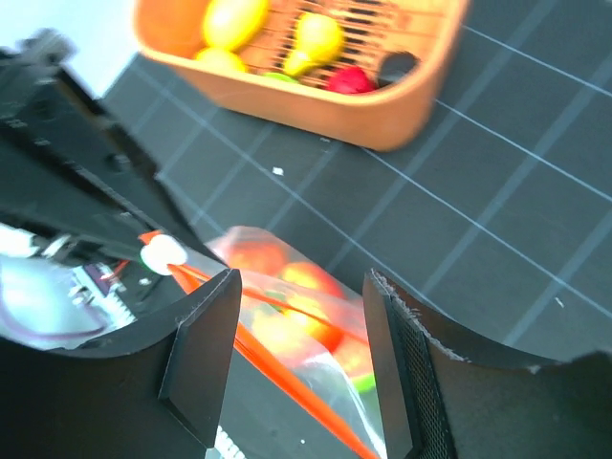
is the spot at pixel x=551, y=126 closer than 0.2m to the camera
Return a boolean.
False

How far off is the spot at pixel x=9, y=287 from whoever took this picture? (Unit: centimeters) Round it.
Around 65cm.

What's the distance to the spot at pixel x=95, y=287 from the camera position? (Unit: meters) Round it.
Around 0.59m.

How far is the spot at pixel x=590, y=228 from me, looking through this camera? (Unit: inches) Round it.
Around 16in.

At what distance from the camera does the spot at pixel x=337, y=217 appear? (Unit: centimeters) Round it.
Around 50cm.

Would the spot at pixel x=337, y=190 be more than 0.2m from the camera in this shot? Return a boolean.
True

